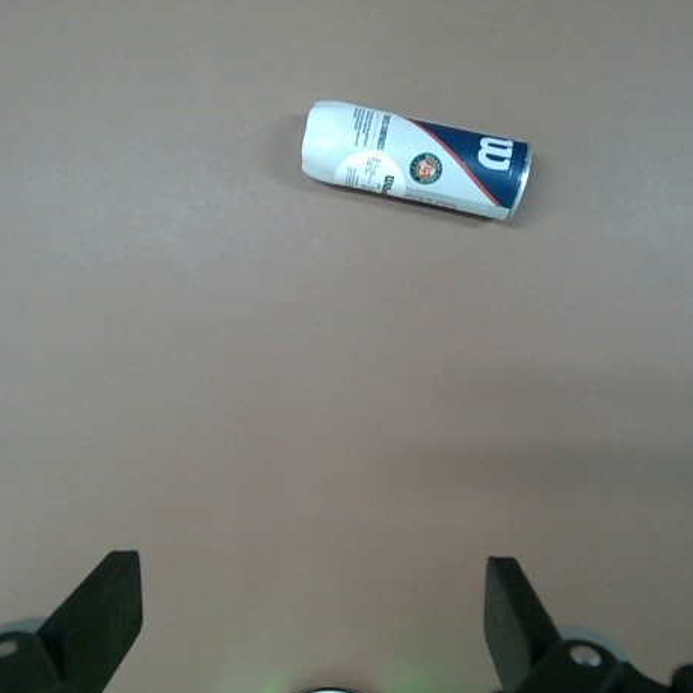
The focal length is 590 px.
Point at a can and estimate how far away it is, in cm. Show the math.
Pixel: (357, 147)
Opposite edges: (303, 135), (526, 184)
Size in the image = sqrt((526 - 303)^2 + (184 - 135)^2) = 228 px
True size ≈ 21.1 cm
Distance = focal length * true size / size in the image = 590 * 21.1 / 228 = 54.6 cm
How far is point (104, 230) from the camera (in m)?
0.62
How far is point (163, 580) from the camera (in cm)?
68.2
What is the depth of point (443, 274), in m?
0.62
